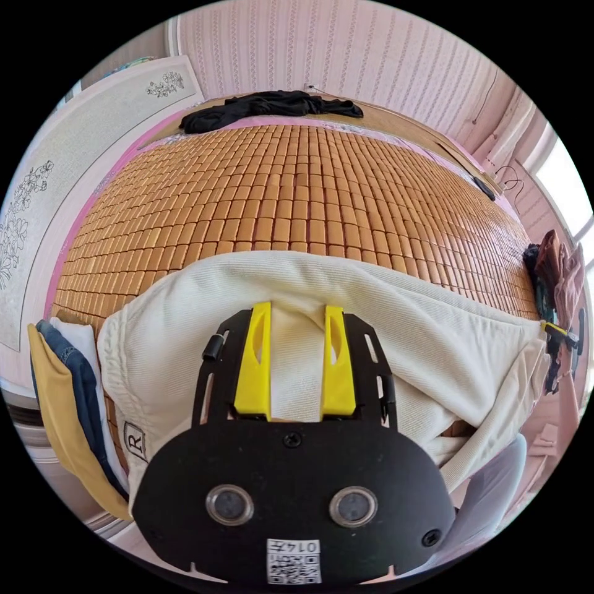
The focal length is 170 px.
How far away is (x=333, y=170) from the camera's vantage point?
0.344m

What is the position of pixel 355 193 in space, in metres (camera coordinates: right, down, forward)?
(0.120, -0.231, 0.317)

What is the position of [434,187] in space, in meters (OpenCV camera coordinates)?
(0.433, -0.368, 0.381)

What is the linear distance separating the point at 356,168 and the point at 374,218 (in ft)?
0.625

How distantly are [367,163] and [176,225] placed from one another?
19.96 inches

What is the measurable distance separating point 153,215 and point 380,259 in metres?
0.482

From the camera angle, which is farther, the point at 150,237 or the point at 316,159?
the point at 316,159

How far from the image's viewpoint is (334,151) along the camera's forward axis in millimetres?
381

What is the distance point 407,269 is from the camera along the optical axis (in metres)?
0.271

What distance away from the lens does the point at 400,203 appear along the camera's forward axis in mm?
328

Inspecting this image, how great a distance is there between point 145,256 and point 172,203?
138 millimetres

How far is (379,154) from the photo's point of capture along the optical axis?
411 millimetres

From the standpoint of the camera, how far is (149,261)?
0.244 m

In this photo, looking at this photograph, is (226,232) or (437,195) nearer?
(226,232)

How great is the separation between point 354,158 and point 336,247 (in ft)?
1.178

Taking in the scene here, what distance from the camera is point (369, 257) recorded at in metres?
0.268

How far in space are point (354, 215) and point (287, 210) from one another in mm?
125

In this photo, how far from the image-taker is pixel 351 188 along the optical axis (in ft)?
1.055

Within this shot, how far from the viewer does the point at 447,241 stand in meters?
0.313

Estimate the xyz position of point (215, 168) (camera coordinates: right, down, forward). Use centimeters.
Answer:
(-21.1, -34.0, 33.4)

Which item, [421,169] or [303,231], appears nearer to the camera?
[303,231]
